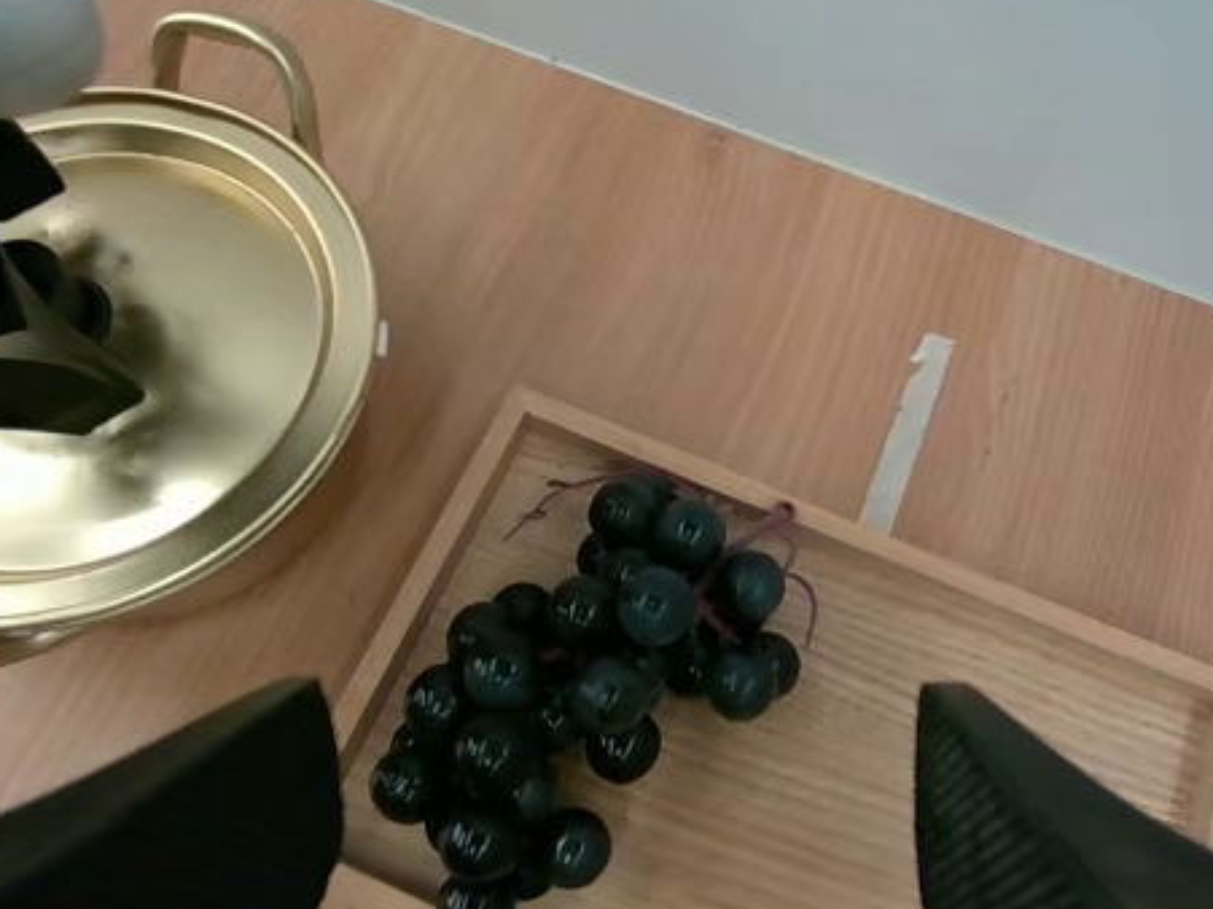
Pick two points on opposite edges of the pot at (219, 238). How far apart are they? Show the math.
Real span ~ 18.8 cm
Edge pixels: (38, 652), (283, 37)
Span in the image = sqrt((283 - 38)**2 + (652 - 37)**2) = 662 px
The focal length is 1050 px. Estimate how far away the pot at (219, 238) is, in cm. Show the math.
Depth = focal length * real span / span in the image = 1050 * 18.8 / 662 = 29.8 cm
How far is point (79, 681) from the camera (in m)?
0.322
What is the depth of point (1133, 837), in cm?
7.8
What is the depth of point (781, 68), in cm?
38.8
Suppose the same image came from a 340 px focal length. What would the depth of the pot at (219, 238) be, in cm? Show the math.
Depth = focal length * real span / span in the image = 340 * 18.8 / 662 = 9.7 cm
